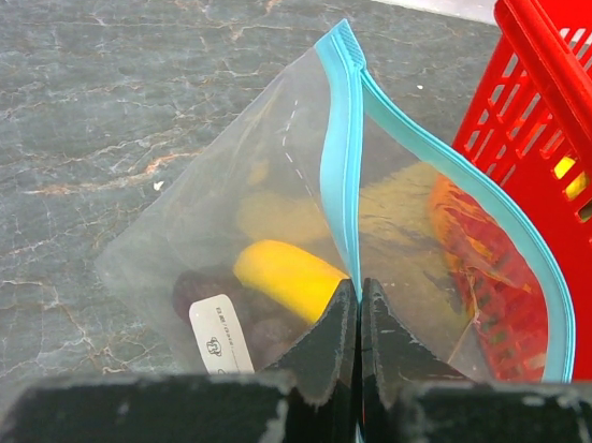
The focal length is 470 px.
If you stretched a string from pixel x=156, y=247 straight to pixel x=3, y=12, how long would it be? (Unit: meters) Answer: 0.309
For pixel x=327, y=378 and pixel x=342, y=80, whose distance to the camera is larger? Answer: pixel x=342, y=80
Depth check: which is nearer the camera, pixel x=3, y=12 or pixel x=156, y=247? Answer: pixel x=156, y=247
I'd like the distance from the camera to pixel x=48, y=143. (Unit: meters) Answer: 0.443
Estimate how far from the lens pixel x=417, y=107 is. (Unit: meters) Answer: 0.538
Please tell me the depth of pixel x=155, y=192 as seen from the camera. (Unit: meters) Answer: 0.433
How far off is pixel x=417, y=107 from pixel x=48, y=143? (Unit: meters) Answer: 0.376
